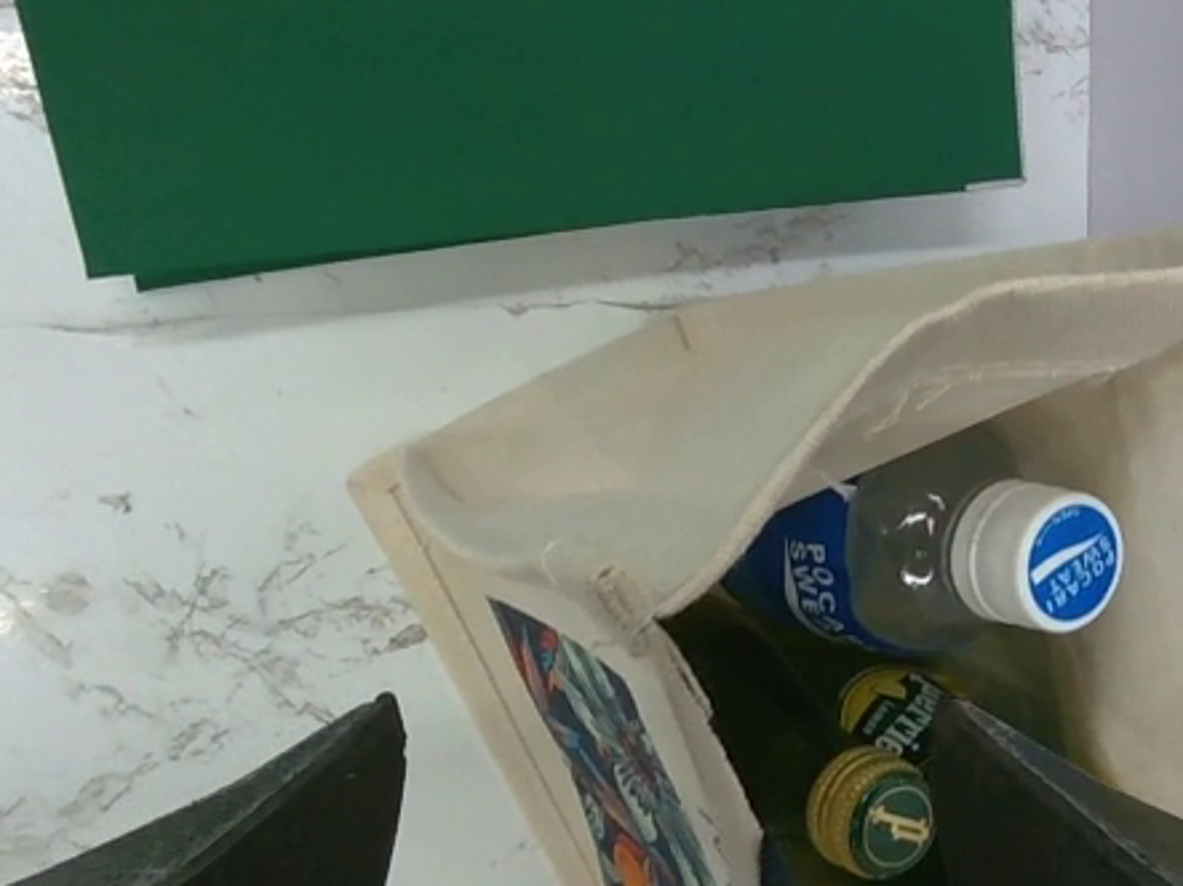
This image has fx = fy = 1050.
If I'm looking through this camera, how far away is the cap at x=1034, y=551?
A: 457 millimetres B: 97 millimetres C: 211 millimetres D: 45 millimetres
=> C
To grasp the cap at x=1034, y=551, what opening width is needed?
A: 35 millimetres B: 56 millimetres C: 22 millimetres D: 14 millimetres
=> A
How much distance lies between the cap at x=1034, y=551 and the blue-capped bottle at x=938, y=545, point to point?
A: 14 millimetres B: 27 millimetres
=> B
